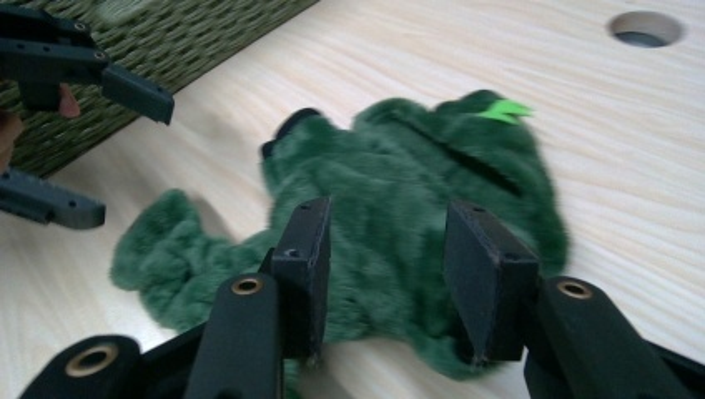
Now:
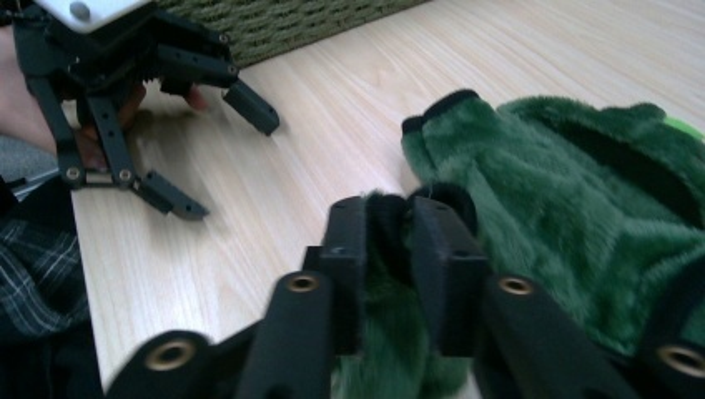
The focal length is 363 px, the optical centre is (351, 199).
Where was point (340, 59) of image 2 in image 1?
[180, 118]
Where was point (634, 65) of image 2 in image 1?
[453, 53]
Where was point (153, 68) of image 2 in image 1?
moved
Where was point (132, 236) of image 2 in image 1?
out of view
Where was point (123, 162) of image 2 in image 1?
moved
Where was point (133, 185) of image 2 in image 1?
moved
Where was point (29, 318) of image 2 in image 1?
out of view
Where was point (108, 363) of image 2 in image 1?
out of view
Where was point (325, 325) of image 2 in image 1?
on the gripper
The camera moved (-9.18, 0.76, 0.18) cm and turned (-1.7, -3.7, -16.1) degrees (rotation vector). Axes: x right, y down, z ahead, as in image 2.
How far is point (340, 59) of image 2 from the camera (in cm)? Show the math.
Match in image 1: (180, 118)
Lens distortion: small
Corrected for the turn = (180, 118) rotated by (1.7, 3.7, 16.1) degrees = (236, 69)
Disparity in x = 236 - 340 = -104 px
Pixels from centre = 236 - 351 = -115 px
Depth = (focal length × move right - pixels from centre × move ahead) / disparity = (363 × (-9.18) - (-115) × 0.18) / (-104) = (-3332.34 - (-20.7)) / (-104) = -3311.64 / (-104) = 31.8 cm
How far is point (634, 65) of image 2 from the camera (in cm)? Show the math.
Match in image 1: (453, 53)
Lens distortion: small
Corrected for the turn = (453, 53) rotated by (1.7, 3.7, 16.1) degrees = (520, 76)
Disparity in x = 520 - 634 = -114 px
Pixels from centre = 520 - 351 = 169 px
Depth = (focal length × move right - pixels from centre × move ahead) / disparity = (363 × (-9.18) - 169 × 0.18) / (-114) = (-3332.34 - 30.42) / (-114) = -3362.76 / (-114) = 29.5 cm
